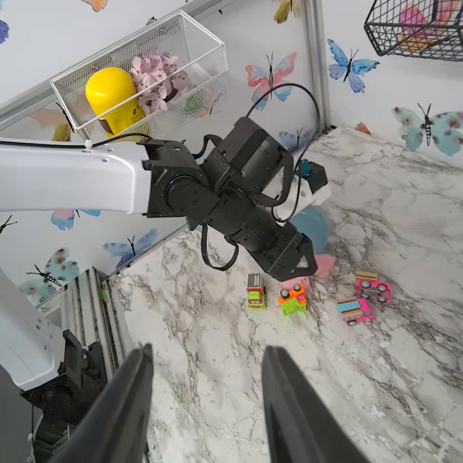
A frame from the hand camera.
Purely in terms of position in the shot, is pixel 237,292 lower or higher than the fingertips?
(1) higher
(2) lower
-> (1)
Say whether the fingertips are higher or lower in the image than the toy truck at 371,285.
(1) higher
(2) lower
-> (2)
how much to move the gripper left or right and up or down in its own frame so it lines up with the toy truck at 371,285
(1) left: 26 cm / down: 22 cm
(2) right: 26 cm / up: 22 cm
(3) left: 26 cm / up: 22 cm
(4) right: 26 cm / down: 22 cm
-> (4)
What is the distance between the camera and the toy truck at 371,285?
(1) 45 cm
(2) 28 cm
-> (1)
